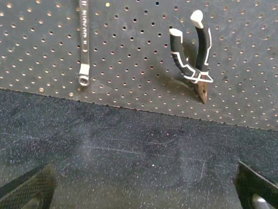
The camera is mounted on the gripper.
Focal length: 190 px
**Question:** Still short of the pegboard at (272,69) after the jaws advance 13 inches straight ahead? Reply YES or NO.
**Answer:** NO

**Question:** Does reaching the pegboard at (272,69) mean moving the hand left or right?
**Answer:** Right

